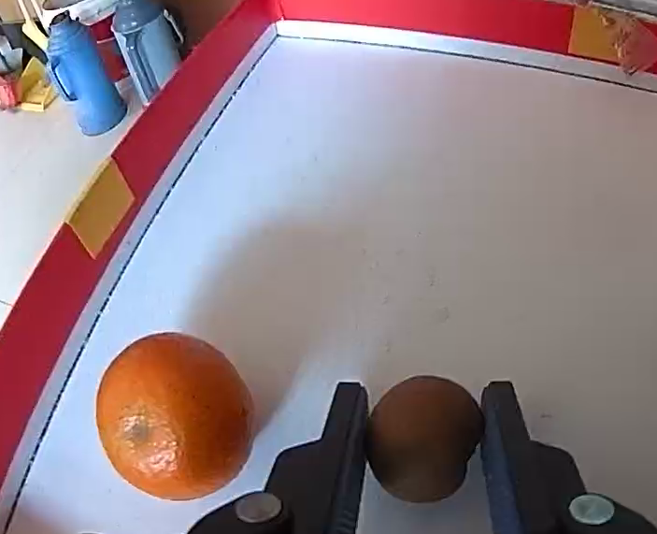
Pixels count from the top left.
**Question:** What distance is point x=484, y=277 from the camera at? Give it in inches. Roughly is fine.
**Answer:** 6 in

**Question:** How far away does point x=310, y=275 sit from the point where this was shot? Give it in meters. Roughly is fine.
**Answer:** 0.16 m

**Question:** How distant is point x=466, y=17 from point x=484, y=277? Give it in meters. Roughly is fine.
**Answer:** 0.12 m

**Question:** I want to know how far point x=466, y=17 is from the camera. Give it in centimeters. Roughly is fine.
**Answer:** 21 cm

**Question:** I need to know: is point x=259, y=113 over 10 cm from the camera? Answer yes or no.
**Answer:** Yes

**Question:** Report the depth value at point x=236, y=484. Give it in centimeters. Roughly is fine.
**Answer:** 13 cm

